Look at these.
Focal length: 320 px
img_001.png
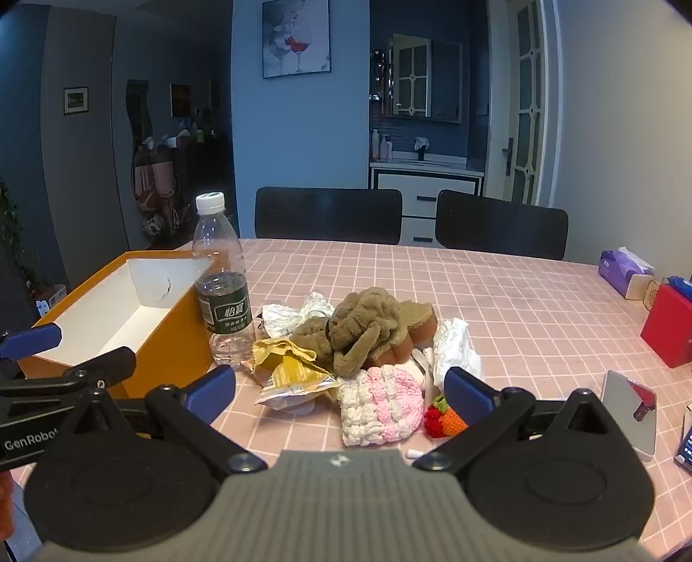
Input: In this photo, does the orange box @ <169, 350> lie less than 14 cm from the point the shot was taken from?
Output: No.
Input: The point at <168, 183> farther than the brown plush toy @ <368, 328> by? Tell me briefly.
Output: The point at <168, 183> is 227.0 cm farther back.
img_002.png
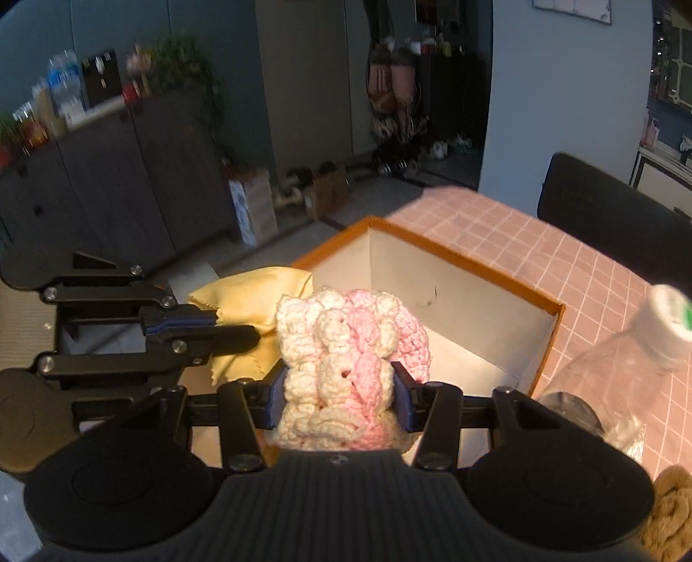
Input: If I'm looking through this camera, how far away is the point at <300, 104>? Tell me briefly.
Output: Estimated at 204.2 cm.
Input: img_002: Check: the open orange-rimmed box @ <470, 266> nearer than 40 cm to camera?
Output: Yes.
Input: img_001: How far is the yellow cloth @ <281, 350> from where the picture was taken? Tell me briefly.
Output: That's 36.3 cm.
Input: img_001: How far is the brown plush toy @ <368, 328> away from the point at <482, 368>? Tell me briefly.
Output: 18.5 cm
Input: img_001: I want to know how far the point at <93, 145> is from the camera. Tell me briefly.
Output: I'd say 179.3 cm.
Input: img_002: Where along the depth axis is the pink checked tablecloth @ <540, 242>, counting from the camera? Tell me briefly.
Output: Depth: 48.8 cm.
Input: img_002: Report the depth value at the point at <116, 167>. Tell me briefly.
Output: Maybe 115.4 cm.
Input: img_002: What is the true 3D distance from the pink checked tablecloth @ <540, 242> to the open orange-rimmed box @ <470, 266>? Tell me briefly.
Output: approx 31.6 cm
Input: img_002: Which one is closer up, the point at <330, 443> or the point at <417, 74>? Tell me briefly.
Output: The point at <330, 443> is nearer the lens.
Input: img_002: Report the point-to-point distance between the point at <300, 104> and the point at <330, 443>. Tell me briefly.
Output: About 240.4 cm apart.
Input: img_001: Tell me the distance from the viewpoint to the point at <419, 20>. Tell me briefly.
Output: I'd estimate 186.1 cm.
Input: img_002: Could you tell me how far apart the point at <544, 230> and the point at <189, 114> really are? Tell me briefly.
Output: Looks like 157.3 cm.
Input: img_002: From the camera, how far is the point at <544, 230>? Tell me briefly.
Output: 51.3 cm or so.
